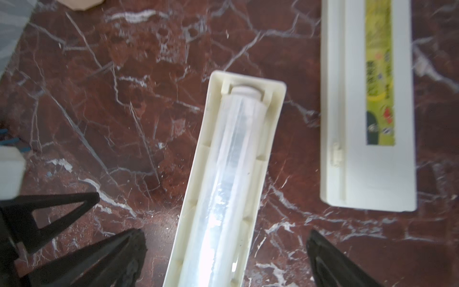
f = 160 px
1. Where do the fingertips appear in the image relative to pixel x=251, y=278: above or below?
The fingertips appear above pixel x=251, y=278 in the image.
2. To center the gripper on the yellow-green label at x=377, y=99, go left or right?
Right.
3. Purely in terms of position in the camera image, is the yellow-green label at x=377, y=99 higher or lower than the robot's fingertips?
In the camera image, the yellow-green label at x=377, y=99 appears higher than the robot's fingertips.
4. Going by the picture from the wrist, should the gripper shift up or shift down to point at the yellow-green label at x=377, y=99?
Head up to aim at the yellow-green label at x=377, y=99.
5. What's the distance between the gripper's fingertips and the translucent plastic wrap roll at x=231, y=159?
3.7 inches, roughly.
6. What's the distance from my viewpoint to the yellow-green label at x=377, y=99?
Roughly 8.0 inches.
